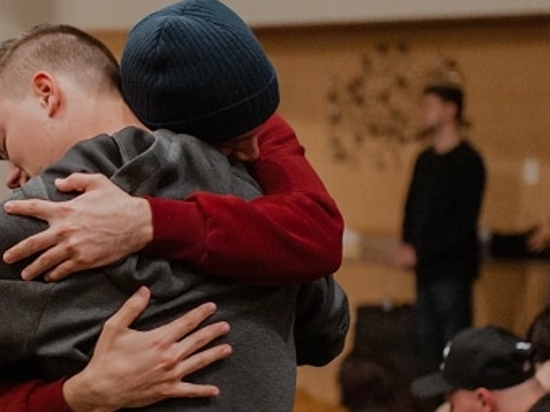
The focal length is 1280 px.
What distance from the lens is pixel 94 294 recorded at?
125 centimetres

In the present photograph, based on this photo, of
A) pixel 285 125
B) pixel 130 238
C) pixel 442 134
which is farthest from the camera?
pixel 442 134

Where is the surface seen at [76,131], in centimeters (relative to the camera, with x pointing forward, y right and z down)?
(137, -21, -8)

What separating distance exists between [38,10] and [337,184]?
6.32 ft

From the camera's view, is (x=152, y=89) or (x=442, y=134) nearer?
(x=152, y=89)

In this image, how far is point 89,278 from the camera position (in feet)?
4.07

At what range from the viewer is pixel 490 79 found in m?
6.54

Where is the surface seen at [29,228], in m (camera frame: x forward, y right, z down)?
(1.22, -0.24, 0.02)

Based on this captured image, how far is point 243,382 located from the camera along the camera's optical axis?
1303 mm

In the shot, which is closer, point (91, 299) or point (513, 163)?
point (91, 299)

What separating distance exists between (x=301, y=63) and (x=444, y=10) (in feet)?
3.50

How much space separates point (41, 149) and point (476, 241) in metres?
4.73

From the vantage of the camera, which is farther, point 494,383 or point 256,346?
point 494,383

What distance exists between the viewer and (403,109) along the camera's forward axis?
6.83m

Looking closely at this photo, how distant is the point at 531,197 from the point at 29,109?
17.5ft

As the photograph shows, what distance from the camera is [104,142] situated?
130cm

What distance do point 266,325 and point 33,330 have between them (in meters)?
0.25

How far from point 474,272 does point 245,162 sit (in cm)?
466

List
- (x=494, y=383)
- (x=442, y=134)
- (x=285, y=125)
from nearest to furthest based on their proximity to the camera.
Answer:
(x=285, y=125)
(x=494, y=383)
(x=442, y=134)

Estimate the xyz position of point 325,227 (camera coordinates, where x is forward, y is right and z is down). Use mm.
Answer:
(1347, 53, 22)

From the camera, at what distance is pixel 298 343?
1.52 meters

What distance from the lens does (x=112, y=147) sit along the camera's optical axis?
1.30 metres

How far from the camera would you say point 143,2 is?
7.06 metres
